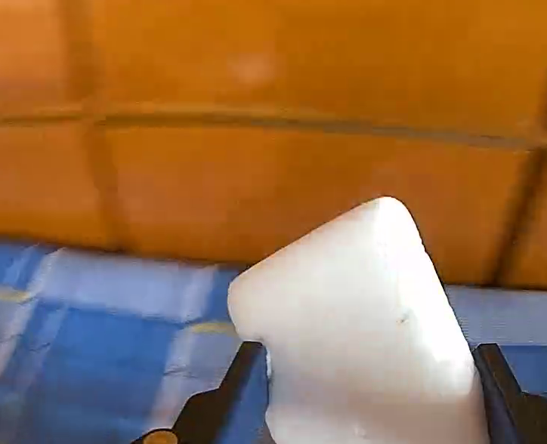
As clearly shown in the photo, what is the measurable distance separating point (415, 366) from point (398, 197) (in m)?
0.30

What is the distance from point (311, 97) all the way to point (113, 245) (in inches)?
10.51

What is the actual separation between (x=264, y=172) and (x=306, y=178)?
3.5 cm

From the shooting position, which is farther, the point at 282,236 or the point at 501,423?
the point at 282,236

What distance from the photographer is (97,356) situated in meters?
0.37

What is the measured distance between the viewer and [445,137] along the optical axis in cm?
33.8

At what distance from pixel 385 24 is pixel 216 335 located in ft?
0.90

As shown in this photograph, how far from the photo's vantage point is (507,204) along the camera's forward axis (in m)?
0.37

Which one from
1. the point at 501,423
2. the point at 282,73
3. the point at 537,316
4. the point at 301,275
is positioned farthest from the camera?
the point at 537,316

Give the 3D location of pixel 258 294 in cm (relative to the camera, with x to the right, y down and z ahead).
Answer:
(-0.4, 1.9, 12.0)

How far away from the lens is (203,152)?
38.2 cm

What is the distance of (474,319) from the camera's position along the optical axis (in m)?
0.38

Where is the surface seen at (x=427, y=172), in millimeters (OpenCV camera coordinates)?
(123, -41, 360)

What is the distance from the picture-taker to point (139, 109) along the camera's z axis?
0.36 metres

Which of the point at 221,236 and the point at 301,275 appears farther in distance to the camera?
the point at 221,236

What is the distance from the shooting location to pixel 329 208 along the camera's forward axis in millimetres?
399

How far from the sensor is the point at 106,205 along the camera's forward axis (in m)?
0.44

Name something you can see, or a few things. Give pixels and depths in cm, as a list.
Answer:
- blue checked cloth [32, 345]: 37.3 cm
- white foam block [372, 383]: 10.1 cm
